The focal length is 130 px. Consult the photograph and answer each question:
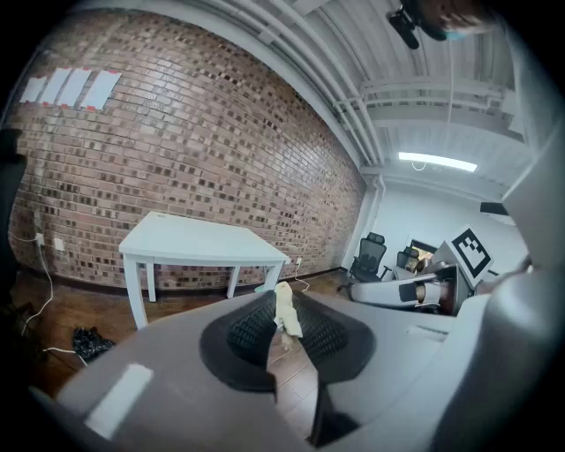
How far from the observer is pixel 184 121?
653 millimetres

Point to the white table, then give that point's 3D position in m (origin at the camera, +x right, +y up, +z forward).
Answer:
(198, 240), at (-0.412, -0.074, 0.587)

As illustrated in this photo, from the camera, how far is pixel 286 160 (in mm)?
1301

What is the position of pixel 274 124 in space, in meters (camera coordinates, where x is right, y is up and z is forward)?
(-0.079, 0.973, 1.093)

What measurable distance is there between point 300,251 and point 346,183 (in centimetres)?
153.6

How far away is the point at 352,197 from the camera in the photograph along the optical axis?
8.493 feet

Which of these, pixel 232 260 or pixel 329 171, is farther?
pixel 329 171

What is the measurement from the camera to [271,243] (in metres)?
1.473

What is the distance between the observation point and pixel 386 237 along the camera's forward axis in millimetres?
2495

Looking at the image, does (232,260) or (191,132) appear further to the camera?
(191,132)

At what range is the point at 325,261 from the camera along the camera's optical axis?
2.512m

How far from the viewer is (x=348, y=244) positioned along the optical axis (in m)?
3.142

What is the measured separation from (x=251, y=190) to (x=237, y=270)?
0.758 meters

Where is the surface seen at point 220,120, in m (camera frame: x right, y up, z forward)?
(-0.473, 0.802, 0.805)

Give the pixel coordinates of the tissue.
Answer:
(286, 312)

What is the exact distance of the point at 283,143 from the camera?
48.12 inches

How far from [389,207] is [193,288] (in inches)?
145.69

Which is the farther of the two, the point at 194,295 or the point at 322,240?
the point at 322,240

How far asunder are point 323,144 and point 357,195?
1.705m
